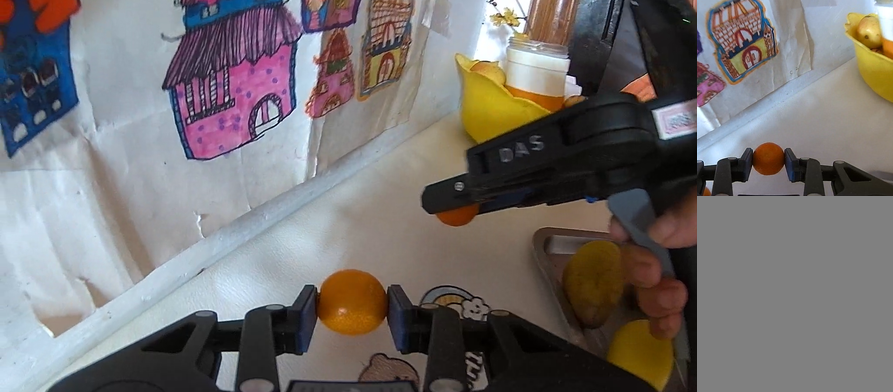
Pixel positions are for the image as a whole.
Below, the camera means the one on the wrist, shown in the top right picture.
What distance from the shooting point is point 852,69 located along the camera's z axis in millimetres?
301

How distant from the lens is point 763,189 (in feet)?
0.559

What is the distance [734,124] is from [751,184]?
10.1 cm

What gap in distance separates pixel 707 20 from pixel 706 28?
0.010 m

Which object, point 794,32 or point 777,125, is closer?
point 794,32

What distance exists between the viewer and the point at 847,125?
0.218 m

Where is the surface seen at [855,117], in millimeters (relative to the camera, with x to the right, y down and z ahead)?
(92, 27, 225)

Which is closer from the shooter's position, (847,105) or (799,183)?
(799,183)

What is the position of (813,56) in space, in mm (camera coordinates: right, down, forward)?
(33, -72, 267)

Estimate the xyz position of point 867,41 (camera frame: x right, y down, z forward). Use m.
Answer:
(0.124, -0.097, 0.238)

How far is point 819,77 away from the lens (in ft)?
0.974

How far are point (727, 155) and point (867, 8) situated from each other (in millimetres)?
393

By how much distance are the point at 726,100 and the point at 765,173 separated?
124mm

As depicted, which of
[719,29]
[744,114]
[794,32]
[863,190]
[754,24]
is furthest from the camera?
[744,114]

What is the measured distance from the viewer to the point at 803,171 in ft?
0.307

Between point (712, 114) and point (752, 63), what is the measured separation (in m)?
0.090

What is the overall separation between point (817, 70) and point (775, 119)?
119 mm

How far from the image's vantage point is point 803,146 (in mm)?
208

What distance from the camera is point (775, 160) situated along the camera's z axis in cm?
11.8

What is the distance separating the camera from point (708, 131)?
203mm

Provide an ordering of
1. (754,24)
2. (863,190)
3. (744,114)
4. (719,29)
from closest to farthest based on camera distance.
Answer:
1. (863,190)
2. (719,29)
3. (754,24)
4. (744,114)

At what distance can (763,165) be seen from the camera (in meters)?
0.115

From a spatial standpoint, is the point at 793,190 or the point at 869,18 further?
the point at 869,18
